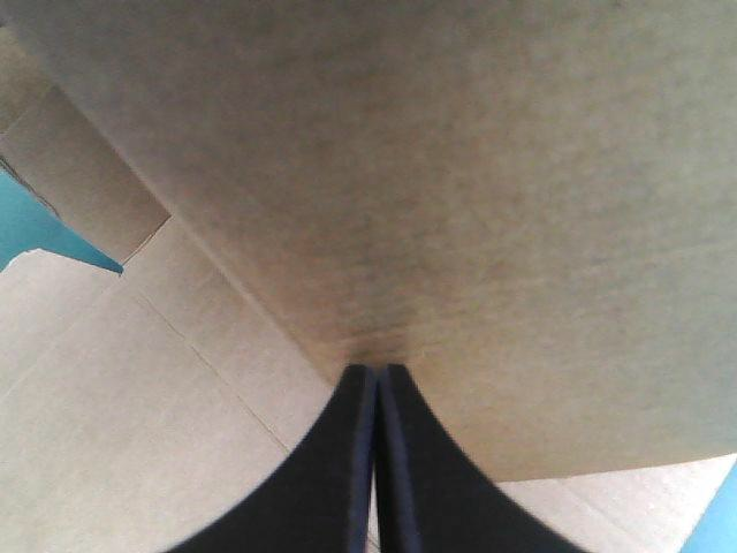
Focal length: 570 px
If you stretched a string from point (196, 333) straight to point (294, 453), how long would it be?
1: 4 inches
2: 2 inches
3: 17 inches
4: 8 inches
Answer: 4: 8 inches
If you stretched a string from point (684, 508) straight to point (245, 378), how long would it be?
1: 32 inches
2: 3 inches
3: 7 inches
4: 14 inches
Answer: 3: 7 inches
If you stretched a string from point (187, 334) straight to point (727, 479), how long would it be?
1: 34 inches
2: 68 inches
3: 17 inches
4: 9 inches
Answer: 4: 9 inches
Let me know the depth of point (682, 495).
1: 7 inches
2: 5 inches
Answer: 1: 7 inches
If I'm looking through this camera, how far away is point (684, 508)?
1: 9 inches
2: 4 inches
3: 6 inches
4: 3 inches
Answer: 3: 6 inches
